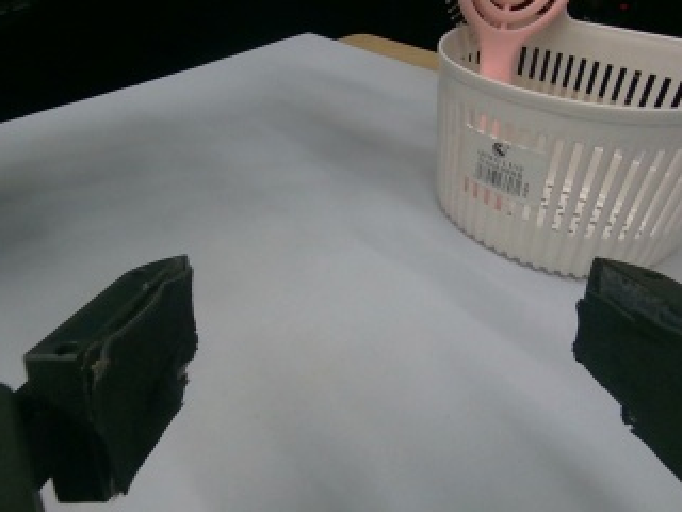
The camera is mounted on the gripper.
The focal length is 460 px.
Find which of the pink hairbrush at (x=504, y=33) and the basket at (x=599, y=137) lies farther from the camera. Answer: The pink hairbrush.
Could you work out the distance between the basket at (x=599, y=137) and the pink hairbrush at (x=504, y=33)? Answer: 11.4 centimetres.
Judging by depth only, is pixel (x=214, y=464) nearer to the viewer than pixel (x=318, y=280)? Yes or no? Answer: Yes.
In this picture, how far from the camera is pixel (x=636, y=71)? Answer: 26.3 centimetres.
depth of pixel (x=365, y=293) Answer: 25.7 centimetres.
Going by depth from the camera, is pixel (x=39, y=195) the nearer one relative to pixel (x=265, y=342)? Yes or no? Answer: No.
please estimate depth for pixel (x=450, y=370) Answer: 21.6 centimetres.
